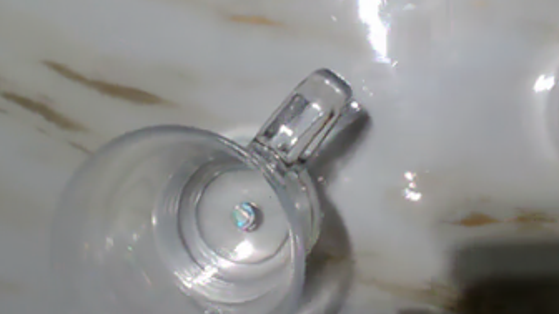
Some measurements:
Find out if the point at <378, 181> is farther than 20cm from the camera
Return JSON.
Answer:
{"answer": true}
What's the distance from my viewpoint to the point at <0, 85> (centimeters)? Return JSON.
Answer:
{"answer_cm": 40.4}
Camera distance of the point at <435, 142> (centimeters)? Return JSON.
Answer:
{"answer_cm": 36.4}
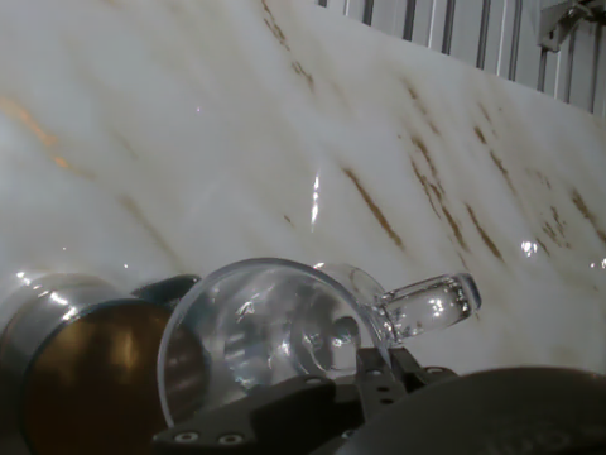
Find out if the point at <81, 188> is farther than 20cm from the camera
Return JSON.
Answer:
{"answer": true}
What's the distance from my viewpoint to the point at <85, 336> (centimeters)? Return JSON.
Answer:
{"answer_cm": 24.4}
Camera distance of the point at <456, 24> (centimeters)? Return JSON.
Answer:
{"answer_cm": 52.2}
